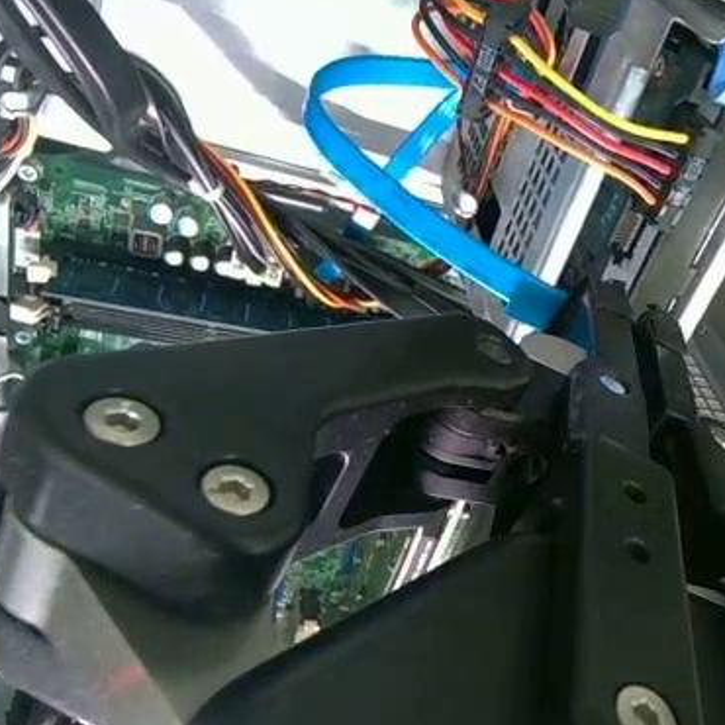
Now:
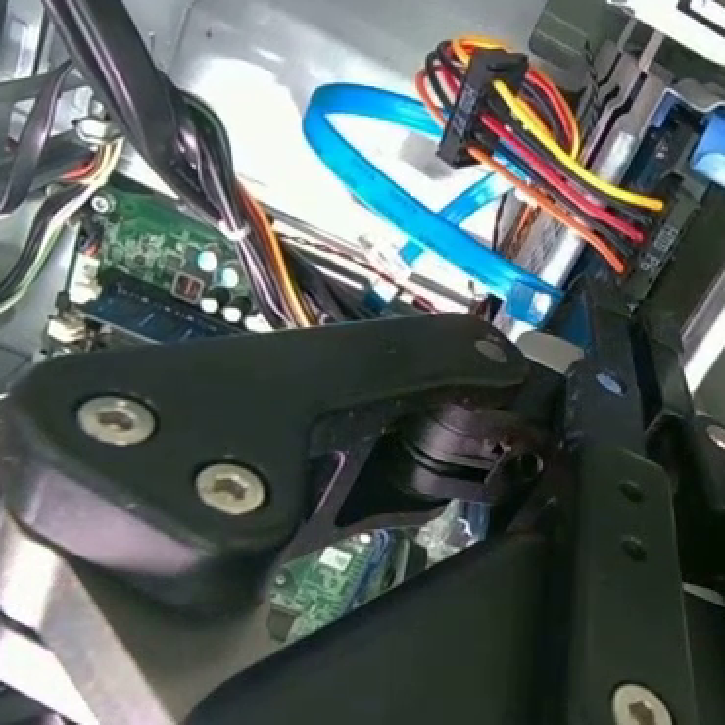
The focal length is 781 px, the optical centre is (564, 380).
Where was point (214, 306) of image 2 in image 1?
[179, 258]
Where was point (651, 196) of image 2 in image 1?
[675, 130]
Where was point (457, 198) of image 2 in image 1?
[428, 118]
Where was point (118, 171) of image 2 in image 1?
[42, 136]
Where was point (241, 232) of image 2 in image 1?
[217, 191]
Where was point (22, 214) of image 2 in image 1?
out of view
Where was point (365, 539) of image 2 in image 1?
hidden
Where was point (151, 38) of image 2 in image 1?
out of view
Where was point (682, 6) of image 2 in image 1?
out of view
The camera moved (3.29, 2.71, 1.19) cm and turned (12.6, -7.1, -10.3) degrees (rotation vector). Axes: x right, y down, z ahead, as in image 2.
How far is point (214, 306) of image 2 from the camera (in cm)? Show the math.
Match in image 1: (179, 258)
Lens distortion: small
Without the rotation = (179, 258) rotated by (-12.6, 7.1, 10.3) degrees = (309, 378)
Disparity in x = 309 − 214 = 95 px
Pixels from centre = 309 − 564 = -255 px
Depth = (focal length × move right − pixels from centre × move ahead) ÷ disparity = (781 × 3.29 − (-255) × 1.19) ÷ 95 = (2569.49 − (-303.45)) ÷ 95 = 2872.94 ÷ 95 = 30.2 cm
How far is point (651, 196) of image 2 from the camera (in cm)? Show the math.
Match in image 1: (675, 130)
Lens distortion: small
Without the rotation = (675, 130) rotated by (-12.6, 7.1, 10.3) degrees = (797, 336)
Disparity in x = 797 − 651 = 146 px
Pixels from centre = 797 − 564 = 233 px
Depth = (focal length × move right − pixels from centre × move ahead) ÷ disparity = (781 × 3.29 − 233 × 1.19) ÷ 146 = (2569.49 − 277.27) ÷ 146 = 2292.22 ÷ 146 = 15.7 cm
